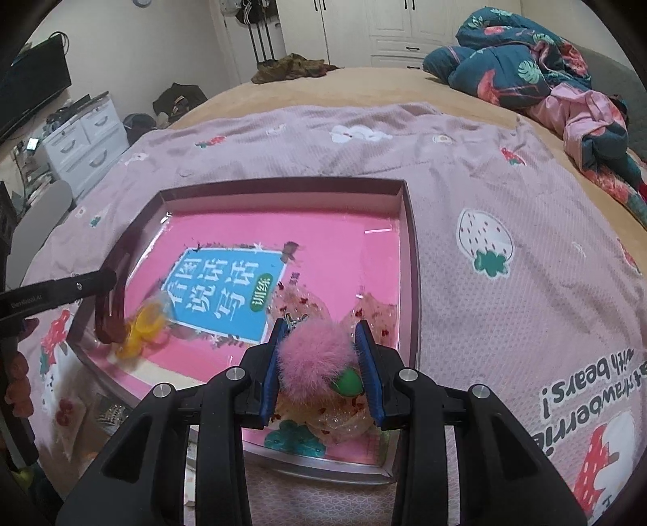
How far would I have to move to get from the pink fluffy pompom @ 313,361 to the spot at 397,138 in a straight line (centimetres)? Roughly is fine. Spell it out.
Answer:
Thirty-six centimetres
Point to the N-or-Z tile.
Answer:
Not in view
